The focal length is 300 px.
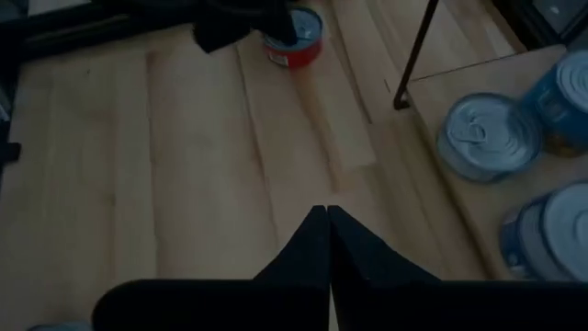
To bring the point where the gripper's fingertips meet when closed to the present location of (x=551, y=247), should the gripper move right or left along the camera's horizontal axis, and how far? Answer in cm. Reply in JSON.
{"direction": "right", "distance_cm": 17.5}

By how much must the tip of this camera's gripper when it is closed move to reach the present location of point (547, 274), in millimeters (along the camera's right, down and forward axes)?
(182, 63, 116)

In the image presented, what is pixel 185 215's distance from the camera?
35.1cm

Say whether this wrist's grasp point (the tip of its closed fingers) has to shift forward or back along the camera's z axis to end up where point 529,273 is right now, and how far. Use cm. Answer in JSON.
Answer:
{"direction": "forward", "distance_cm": 13.4}

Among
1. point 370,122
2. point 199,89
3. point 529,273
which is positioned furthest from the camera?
point 199,89

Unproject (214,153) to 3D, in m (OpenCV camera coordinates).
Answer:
(-0.103, -0.018, 0.382)

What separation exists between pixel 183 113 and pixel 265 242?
8.38 inches

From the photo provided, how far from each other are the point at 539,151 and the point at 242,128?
0.321 m

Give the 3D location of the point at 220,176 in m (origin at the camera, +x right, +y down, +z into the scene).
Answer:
(-0.092, 0.011, 0.368)

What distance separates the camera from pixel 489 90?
13.30 inches

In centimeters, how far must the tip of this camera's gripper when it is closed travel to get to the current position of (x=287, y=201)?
24.2

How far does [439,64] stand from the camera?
411 millimetres

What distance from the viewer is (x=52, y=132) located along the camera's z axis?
16.26 inches

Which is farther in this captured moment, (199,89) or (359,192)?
(199,89)

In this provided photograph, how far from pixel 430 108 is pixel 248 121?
22.3cm

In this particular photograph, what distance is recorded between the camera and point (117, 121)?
0.412 meters

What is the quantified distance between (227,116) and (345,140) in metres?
0.162

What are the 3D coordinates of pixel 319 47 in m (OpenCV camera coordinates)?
(0.034, -0.170, 0.422)

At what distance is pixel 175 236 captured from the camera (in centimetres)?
34.2

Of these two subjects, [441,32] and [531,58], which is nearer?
[531,58]

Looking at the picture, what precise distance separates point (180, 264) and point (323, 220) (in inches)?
11.39

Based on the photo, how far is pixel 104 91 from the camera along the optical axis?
436 mm

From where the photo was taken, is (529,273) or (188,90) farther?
(188,90)

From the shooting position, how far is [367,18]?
0.456m

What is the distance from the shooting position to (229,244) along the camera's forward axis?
33.4 centimetres

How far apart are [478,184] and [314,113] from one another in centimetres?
20.5

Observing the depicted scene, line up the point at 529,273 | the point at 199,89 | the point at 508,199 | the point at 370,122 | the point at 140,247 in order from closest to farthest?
the point at 529,273 < the point at 508,199 < the point at 140,247 < the point at 370,122 < the point at 199,89
